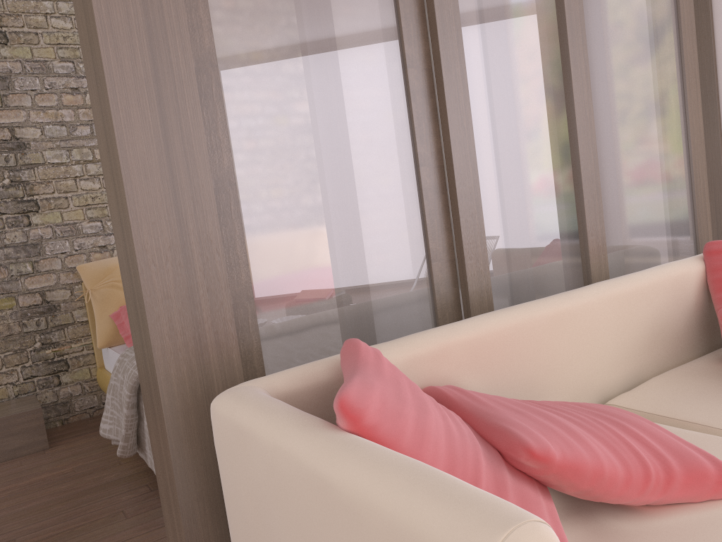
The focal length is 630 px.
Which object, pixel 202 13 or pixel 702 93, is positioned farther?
pixel 702 93

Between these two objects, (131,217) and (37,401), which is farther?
(37,401)

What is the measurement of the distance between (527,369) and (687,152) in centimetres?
144

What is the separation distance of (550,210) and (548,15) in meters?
0.68

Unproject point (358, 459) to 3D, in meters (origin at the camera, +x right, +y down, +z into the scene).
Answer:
(0.00, 0.25, 0.84)

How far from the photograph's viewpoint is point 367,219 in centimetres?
185

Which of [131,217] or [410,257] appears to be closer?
[131,217]

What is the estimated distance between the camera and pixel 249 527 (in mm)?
1199

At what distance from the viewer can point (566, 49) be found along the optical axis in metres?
2.16

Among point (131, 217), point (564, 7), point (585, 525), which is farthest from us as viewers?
point (564, 7)

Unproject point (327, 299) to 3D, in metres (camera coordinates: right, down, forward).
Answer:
(-0.10, 0.08, 1.78)

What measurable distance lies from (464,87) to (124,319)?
2.55 metres

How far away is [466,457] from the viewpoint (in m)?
1.07

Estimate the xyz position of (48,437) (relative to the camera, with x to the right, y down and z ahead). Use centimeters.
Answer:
(-184, 98, 368)

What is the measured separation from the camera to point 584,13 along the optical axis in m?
2.21

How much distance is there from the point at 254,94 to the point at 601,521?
4.20 ft

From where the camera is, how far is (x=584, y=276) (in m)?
2.26

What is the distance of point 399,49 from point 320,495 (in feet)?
4.66

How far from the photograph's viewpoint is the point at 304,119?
1.73 m

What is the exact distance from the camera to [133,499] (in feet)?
8.68

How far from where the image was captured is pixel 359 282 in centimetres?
183

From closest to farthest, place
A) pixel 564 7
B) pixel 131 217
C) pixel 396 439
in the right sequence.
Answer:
pixel 396 439
pixel 131 217
pixel 564 7

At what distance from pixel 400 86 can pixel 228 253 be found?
753 millimetres
